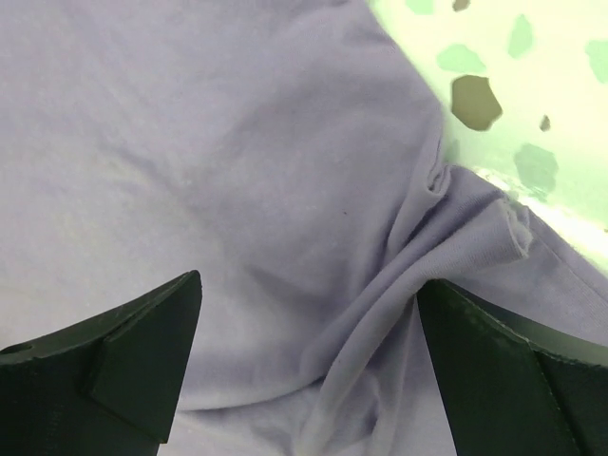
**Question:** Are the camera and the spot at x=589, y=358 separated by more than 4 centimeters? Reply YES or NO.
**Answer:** YES

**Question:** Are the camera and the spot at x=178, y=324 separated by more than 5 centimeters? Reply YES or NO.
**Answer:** YES

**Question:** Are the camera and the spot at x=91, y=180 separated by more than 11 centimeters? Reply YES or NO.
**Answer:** YES

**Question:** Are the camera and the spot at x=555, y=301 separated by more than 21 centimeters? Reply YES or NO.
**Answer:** NO

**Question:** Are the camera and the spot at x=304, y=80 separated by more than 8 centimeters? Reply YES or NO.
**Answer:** YES

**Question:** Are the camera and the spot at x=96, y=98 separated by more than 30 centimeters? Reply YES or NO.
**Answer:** NO

